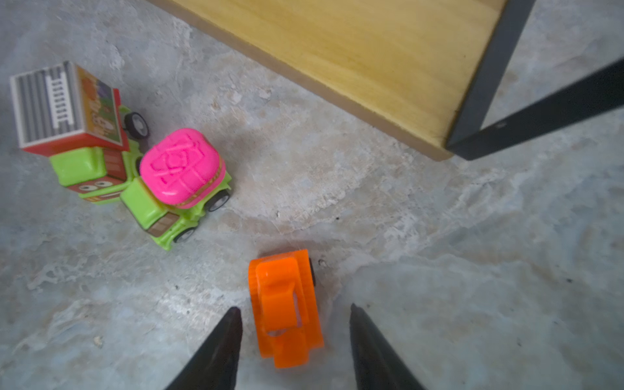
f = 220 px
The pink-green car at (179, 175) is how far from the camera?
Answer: 8.5 centimeters.
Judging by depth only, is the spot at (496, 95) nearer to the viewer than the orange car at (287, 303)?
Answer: No.
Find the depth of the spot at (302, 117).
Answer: 12.3 centimeters.
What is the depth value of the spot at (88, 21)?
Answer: 13.0 centimeters.
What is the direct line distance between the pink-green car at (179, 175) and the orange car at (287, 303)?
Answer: 6.2 centimeters.
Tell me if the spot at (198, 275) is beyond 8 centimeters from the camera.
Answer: Yes.
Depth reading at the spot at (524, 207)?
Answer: 11.6 centimeters.
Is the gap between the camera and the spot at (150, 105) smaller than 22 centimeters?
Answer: Yes.
